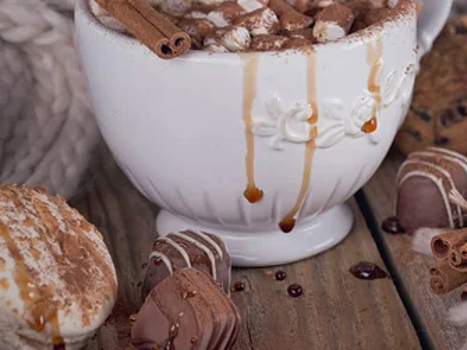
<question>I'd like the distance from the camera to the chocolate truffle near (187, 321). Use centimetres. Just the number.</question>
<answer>48.8</answer>
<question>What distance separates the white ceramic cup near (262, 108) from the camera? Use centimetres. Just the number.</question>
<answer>50.8</answer>
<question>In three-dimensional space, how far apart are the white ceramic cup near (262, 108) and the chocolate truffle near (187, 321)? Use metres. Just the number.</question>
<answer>0.070</answer>
